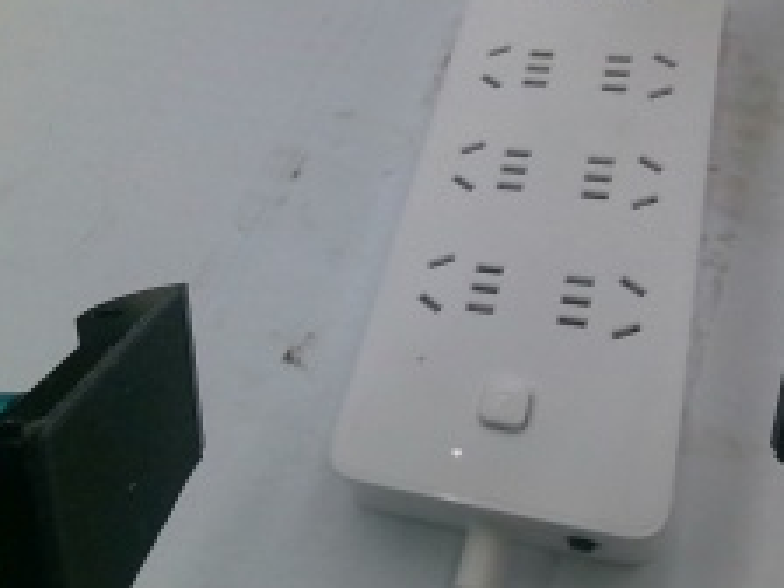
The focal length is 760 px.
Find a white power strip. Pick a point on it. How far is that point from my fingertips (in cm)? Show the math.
Where the fingertips would meet: pixel (485, 369), depth ~ 11.4 cm
White power strip: pixel (509, 421), depth ~ 19.1 cm
Ahead = object depth - fingertip depth = 19.1 - 11.4 = 7.7 cm
Right of the fingertips ~ 1.3 cm
Down from the fingertips ~ 1.8 cm
Distance = sqrt(ahead**2 + right**2 + down**2) = sqrt(7.7**2 + 1.3**2 + 1.8**2) = 8.0 cm
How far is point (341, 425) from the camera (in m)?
0.200
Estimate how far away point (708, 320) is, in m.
0.229
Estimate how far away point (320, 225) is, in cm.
27.1
